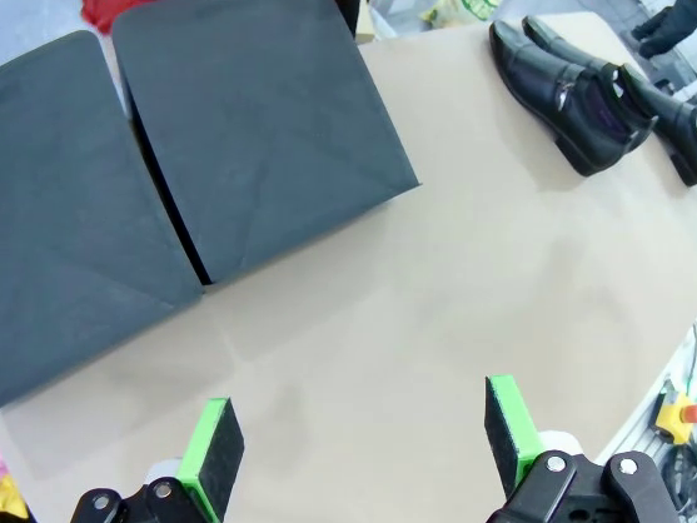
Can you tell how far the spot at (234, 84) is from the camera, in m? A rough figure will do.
Maybe 0.36 metres.
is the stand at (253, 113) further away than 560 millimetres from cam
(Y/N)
N.
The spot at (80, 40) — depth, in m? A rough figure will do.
Estimated at 0.30 metres.
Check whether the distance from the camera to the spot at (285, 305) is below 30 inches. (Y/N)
Y.
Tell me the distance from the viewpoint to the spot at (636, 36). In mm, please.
Looks like 2486 millimetres.
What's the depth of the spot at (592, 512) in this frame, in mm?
Depth: 83 millimetres.
